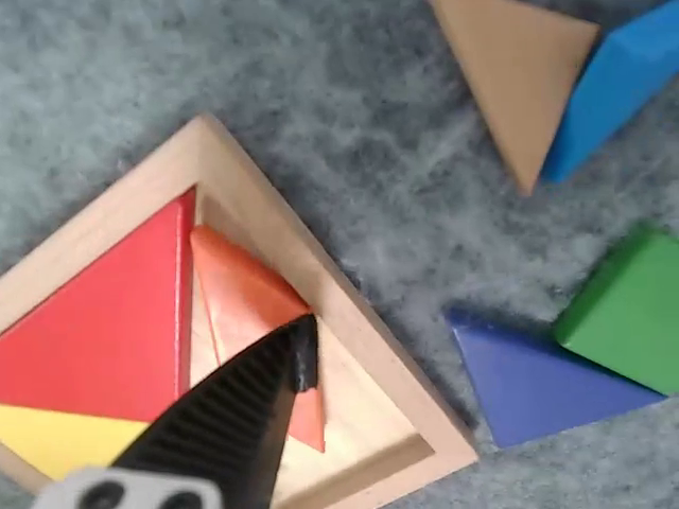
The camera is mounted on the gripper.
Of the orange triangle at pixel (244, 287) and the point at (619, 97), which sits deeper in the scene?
The orange triangle at pixel (244, 287).
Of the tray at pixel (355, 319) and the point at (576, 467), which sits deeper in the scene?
The point at (576, 467).
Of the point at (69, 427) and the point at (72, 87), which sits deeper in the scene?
The point at (69, 427).
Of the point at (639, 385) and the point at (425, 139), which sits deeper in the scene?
The point at (639, 385).
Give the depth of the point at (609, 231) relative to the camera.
11.8 cm.
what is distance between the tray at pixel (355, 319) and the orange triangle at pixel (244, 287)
2.9 cm.
